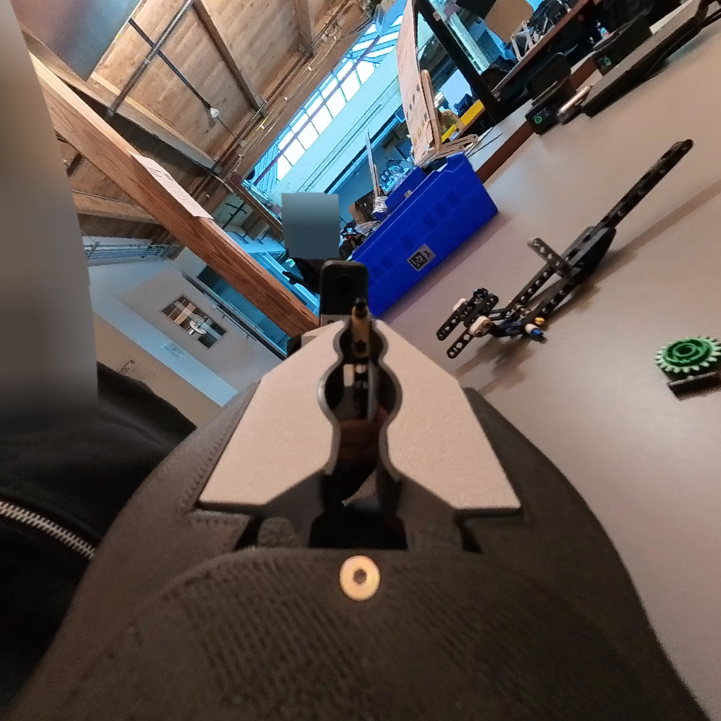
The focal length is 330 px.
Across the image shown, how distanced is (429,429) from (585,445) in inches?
4.61

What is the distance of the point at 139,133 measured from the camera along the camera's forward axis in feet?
11.941

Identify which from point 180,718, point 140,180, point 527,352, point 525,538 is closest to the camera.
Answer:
point 180,718

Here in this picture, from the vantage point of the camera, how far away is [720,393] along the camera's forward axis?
12.7 centimetres

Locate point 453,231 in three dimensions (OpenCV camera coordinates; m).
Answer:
(0.150, -0.207, 0.519)

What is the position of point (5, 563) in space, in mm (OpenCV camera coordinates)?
(-168, 95, 159)

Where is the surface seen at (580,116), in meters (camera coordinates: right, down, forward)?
(0.358, -0.397, 0.519)

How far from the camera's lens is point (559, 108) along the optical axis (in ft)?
1.825

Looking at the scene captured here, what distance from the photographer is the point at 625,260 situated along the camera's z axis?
0.217 meters

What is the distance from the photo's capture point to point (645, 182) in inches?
8.42

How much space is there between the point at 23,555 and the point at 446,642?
22.1 centimetres

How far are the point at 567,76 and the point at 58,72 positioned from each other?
3009mm

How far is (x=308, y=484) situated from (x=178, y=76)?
522.0 cm

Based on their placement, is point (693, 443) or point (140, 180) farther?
point (140, 180)

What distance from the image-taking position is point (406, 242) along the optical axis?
1.742 feet

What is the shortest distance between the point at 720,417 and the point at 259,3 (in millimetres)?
5657

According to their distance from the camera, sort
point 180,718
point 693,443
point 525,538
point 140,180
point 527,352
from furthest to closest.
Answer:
point 140,180, point 527,352, point 693,443, point 525,538, point 180,718

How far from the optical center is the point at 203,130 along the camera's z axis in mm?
4640

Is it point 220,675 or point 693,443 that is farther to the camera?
point 693,443

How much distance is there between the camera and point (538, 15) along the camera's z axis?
204.8cm

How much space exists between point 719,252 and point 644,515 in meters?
0.147

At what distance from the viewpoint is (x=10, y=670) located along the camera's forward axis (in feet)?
0.460
